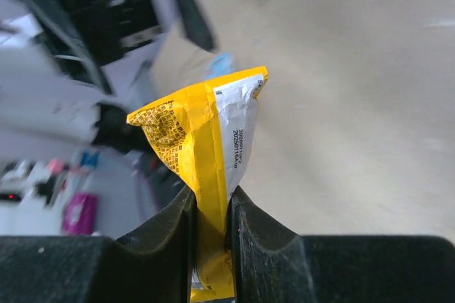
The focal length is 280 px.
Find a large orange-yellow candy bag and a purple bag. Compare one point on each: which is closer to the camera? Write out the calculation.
Large orange-yellow candy bag: at (198, 122), depth: about 11.7 cm
Purple bag: at (80, 210), depth: about 83.9 cm
Compare the depths: 11.7 < 83.9
Closer to the camera: large orange-yellow candy bag
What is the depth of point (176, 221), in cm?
8.8
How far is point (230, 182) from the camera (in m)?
0.12
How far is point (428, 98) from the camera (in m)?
0.24
